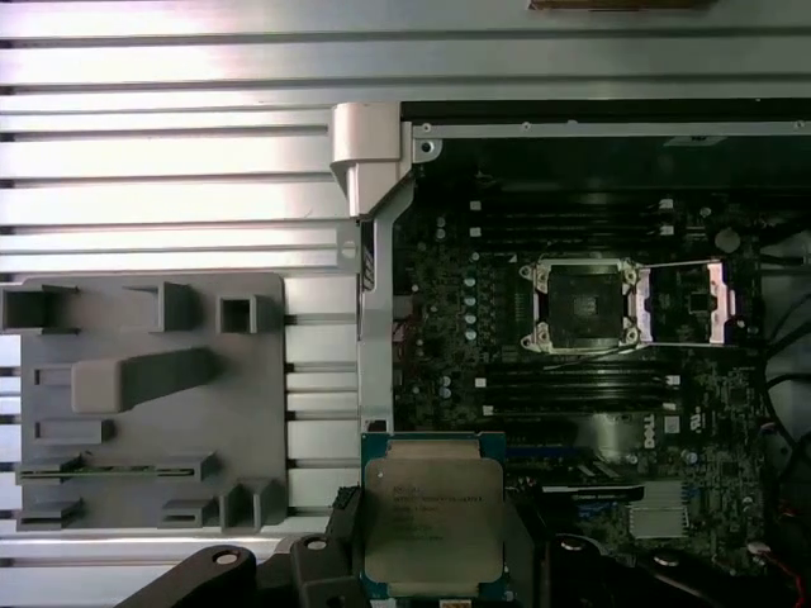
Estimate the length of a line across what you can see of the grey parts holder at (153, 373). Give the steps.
Real size ~ 20.8 cm
Edges: (141, 275), (145, 527)
Apparent size = sqrt((145 - 141)**2 + (527 - 275)**2) = 252 px
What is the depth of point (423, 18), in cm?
42.3
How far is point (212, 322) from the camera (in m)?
0.412
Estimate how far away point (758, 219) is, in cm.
39.9
